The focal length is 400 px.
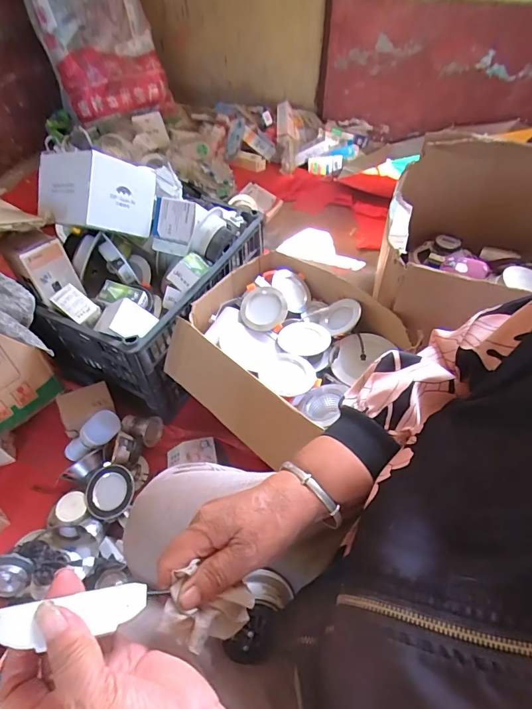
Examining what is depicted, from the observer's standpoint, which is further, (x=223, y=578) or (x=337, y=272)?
(x=337, y=272)

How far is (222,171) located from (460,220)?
0.897m

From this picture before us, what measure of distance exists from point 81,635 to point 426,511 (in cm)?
20.3

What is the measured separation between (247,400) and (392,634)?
1.589 feet

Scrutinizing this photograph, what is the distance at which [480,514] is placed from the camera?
206mm

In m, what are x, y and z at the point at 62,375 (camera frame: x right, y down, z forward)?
(-0.520, 0.053, 1.035)

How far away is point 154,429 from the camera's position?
906 millimetres

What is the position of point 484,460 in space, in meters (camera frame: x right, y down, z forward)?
(0.121, 0.059, 0.224)

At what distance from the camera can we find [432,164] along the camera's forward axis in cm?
95.2

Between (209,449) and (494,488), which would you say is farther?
(209,449)

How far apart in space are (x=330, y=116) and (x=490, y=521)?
2.591 meters

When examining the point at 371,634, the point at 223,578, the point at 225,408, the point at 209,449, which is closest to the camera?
the point at 371,634

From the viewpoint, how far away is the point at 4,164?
1.803 meters

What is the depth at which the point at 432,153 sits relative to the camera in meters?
0.964

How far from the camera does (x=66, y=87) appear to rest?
5.727ft

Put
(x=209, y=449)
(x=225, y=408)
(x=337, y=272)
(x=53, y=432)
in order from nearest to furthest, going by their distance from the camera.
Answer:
(x=225, y=408) < (x=209, y=449) < (x=53, y=432) < (x=337, y=272)

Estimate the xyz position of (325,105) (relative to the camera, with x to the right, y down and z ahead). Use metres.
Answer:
(0.328, -1.378, 2.232)

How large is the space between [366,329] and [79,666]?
747 mm

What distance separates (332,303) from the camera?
35.32 inches

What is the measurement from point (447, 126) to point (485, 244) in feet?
2.742

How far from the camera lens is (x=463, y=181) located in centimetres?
96.8

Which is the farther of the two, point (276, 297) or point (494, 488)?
point (276, 297)

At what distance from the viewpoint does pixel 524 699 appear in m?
0.150
